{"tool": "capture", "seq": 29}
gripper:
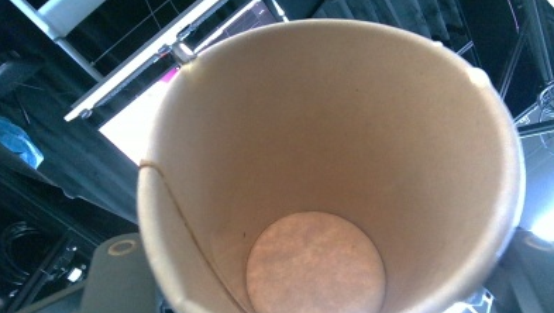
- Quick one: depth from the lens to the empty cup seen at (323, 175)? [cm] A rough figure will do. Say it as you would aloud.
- fifteen centimetres
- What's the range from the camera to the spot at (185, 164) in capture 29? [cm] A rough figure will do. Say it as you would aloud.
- nine centimetres
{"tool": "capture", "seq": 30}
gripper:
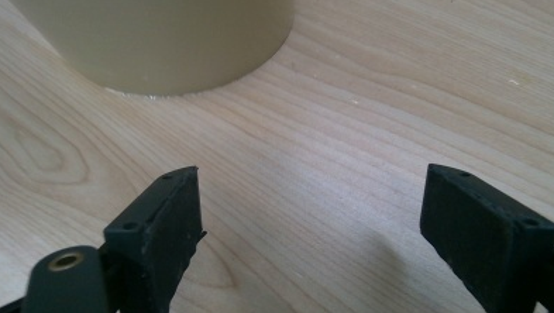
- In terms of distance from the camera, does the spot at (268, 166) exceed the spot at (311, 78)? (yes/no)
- no
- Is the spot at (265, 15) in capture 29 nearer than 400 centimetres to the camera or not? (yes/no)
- yes
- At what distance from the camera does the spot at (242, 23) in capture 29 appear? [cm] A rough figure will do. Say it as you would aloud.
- one hundred seventy-six centimetres
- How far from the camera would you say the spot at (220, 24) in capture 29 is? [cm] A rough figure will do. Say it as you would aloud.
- one hundred seventy-three centimetres
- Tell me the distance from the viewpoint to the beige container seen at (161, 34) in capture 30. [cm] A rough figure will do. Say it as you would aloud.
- twelve centimetres
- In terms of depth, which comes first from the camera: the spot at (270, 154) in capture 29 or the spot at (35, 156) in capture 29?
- the spot at (270, 154) in capture 29
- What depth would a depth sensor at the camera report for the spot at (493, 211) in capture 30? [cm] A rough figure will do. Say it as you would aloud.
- six centimetres
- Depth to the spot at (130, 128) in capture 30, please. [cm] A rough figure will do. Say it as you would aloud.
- fourteen centimetres
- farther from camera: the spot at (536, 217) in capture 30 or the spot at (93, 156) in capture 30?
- the spot at (93, 156) in capture 30
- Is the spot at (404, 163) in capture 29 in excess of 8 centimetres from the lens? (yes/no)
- yes
